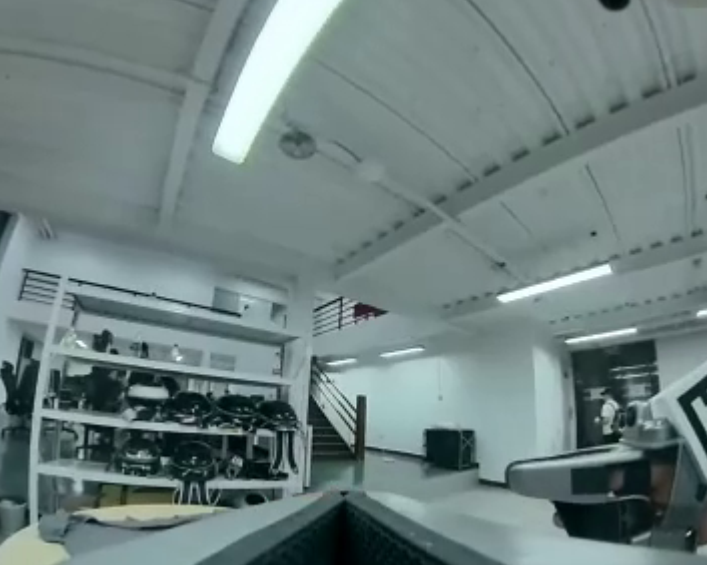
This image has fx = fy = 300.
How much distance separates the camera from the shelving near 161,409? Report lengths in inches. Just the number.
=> 68.6
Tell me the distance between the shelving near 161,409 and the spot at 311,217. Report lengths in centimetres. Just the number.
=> 198.3
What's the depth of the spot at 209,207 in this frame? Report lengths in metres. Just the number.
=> 2.548
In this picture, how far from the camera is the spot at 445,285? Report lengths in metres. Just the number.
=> 3.795
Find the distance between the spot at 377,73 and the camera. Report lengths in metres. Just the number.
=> 1.514
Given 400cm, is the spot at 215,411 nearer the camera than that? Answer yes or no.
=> Yes.
